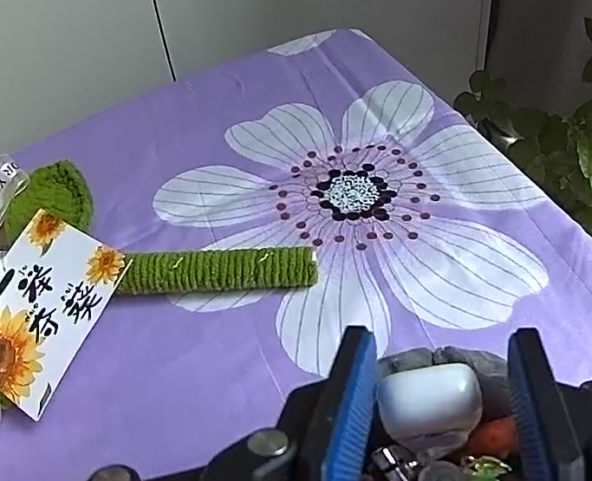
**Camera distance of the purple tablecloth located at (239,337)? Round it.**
0.29 meters

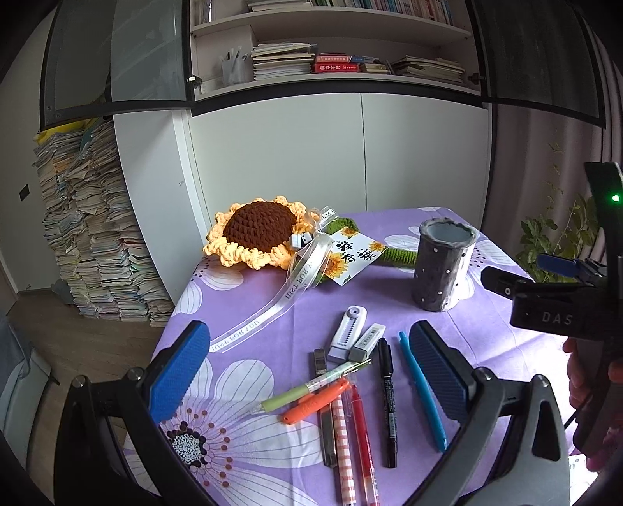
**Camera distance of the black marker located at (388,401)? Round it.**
0.17 meters

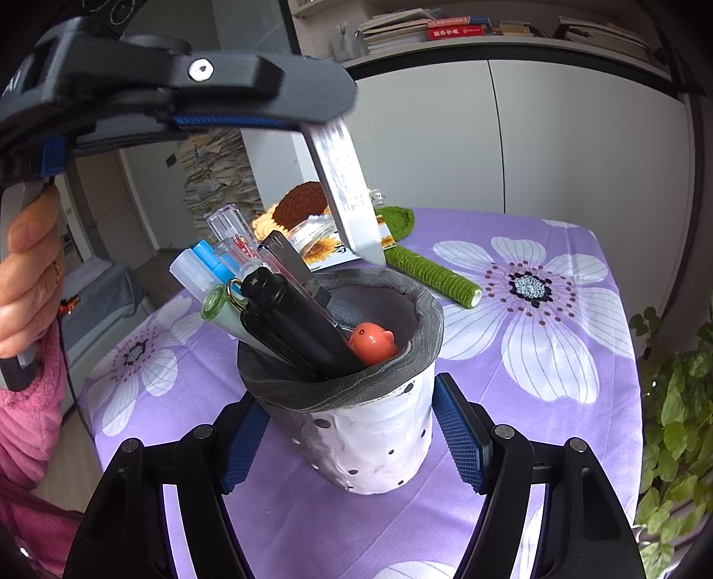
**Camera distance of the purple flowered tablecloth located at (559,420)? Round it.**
0.12 meters

